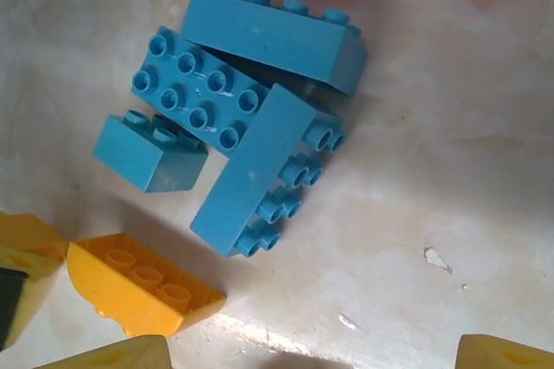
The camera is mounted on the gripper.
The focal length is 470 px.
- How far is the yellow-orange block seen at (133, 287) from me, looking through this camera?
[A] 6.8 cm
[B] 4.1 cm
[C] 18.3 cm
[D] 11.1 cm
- [C] 18.3 cm
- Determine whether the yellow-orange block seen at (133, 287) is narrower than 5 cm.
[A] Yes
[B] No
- [A] Yes
